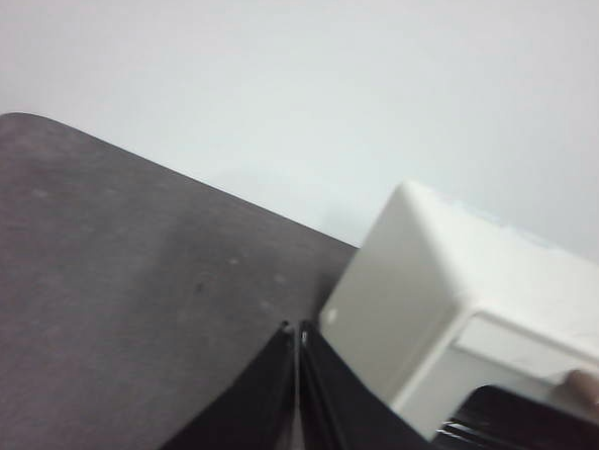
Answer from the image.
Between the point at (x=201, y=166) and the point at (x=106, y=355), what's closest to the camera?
the point at (x=106, y=355)
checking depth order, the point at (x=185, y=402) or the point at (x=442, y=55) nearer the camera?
the point at (x=185, y=402)
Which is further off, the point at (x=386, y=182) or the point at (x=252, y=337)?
the point at (x=386, y=182)
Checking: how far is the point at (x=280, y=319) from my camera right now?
about 20.2 in
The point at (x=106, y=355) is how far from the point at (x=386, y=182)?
about 19.1 in
